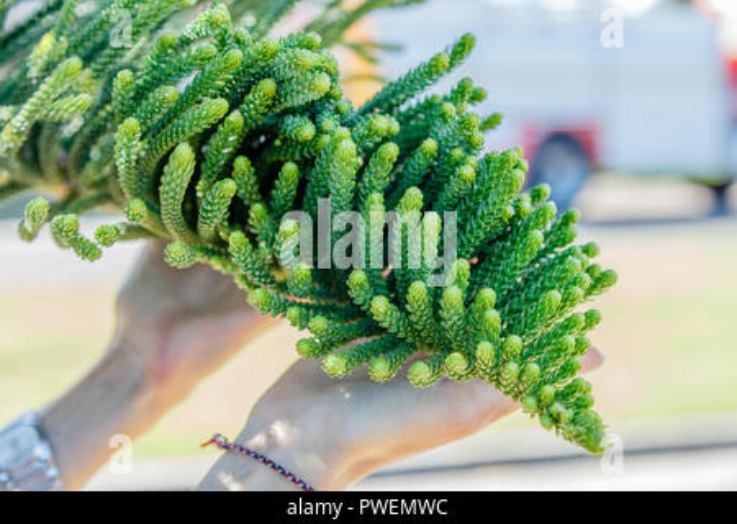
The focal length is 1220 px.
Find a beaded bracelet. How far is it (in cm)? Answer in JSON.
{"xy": [257, 457], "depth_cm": 57.6}
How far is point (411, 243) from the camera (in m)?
0.507
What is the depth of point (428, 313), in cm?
50.6
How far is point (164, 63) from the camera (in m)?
0.531
